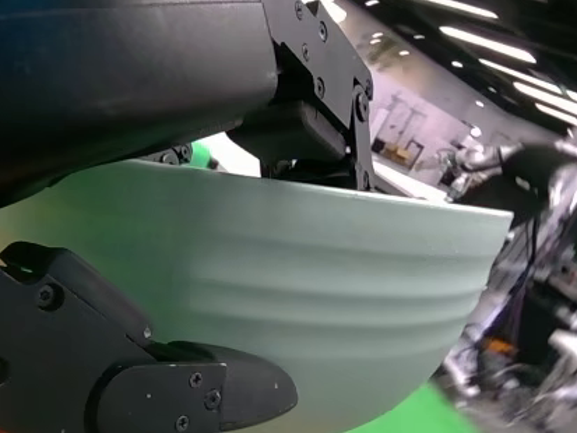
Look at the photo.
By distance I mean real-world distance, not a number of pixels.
From pixel (313, 201) to pixel (88, 380) it is 5 centimetres.
Pixel (468, 20) sits 591 centimetres from the camera.
Of pixel (88, 380) and pixel (247, 328), the one nearer the lens is pixel (88, 380).
From the viewpoint of this photo, pixel (313, 201) is 10 centimetres away.
Taking depth into account, pixel (247, 328) and pixel (527, 370) are 312 centimetres apart.
The nearer to the camera, of pixel (527, 370) and pixel (386, 131), is pixel (527, 370).
The camera depth at pixel (548, 73) is 588 centimetres.
A straight line from pixel (468, 20) to pixel (386, 131) would be 142 centimetres long.
